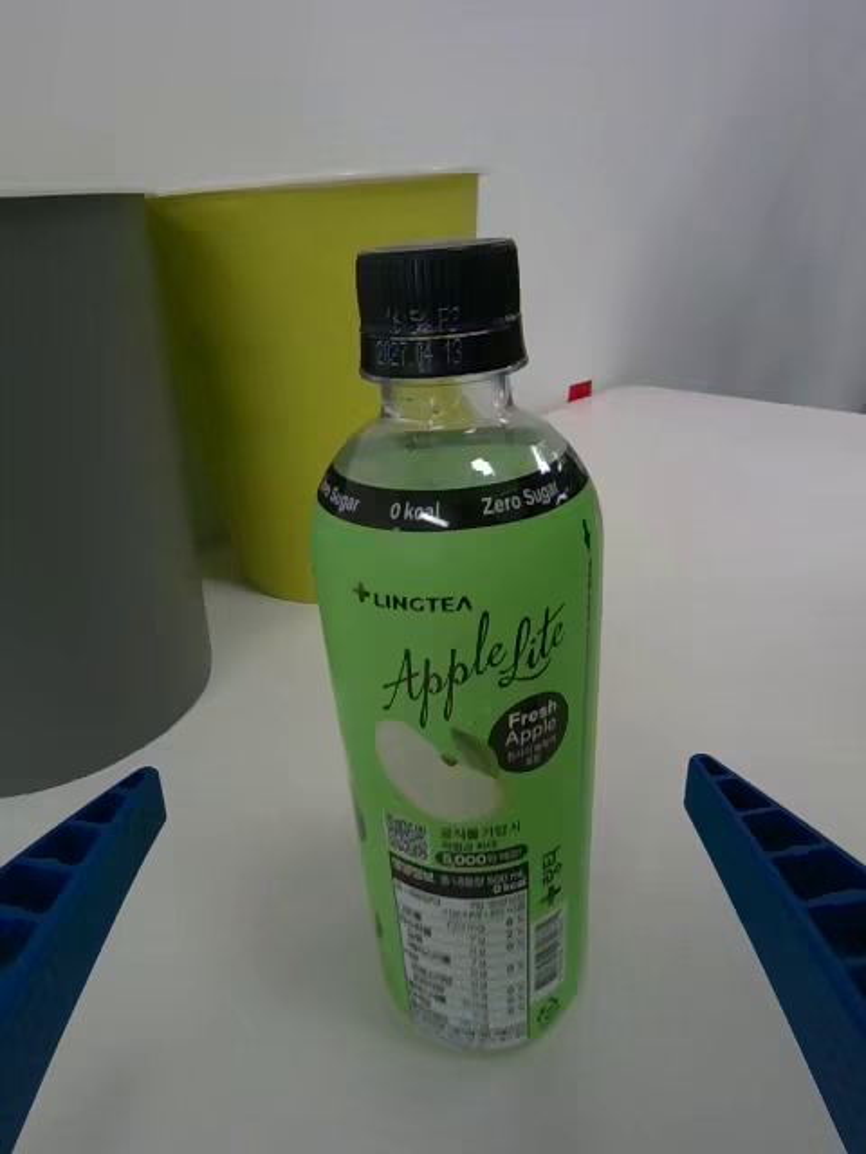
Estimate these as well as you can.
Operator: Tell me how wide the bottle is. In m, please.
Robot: 0.057 m
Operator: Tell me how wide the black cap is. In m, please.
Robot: 0.028 m
